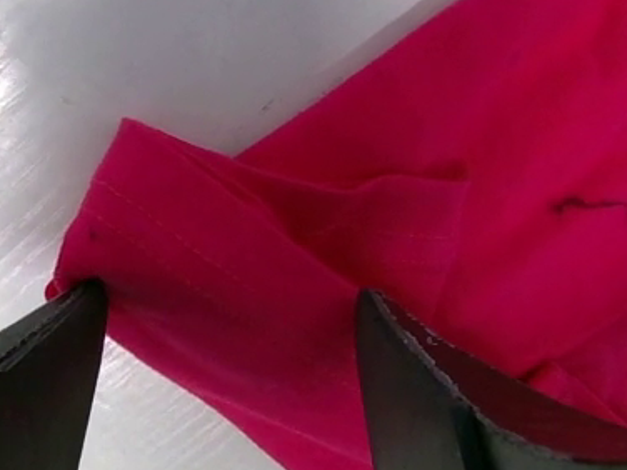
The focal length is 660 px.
| camera range to point [572, 382] (cm) | 19.8 |
| point [250, 24] camera depth (cm) | 14.3 |
| true distance point [240, 210] to point [305, 174] (cm) | 2.0 |
| point [305, 174] observed depth (cm) | 15.4 |
| point [147, 252] to point [401, 205] dist (cm) | 6.1 |
| depth to point [147, 252] (cm) | 14.1 |
| range to point [401, 205] (cm) | 15.9 |
| point [240, 210] depth from viewpoint (cm) | 14.4 |
